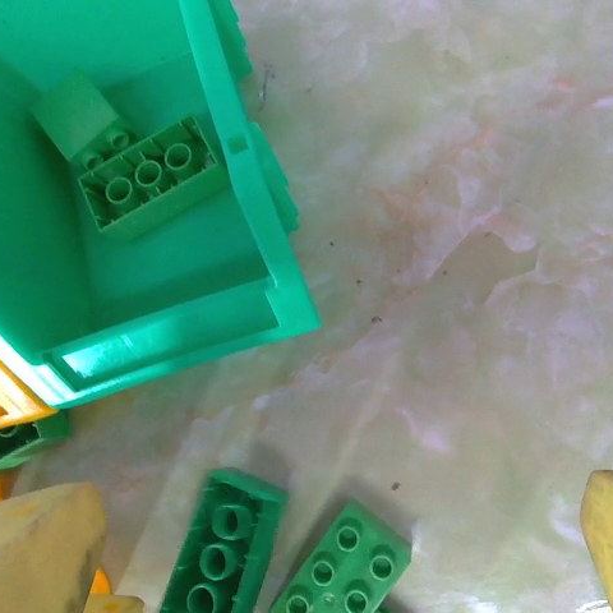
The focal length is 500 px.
- Which way and how far, horizontally and vertically, to line the fingers up with the green brick located at (222, 561), in m?
- 0.046 meters to the left; 0.102 meters down
- The green brick located at (222, 561): still ahead of the fingertips after they advance 0.09 meters in the direction they face? Yes or no?
- no
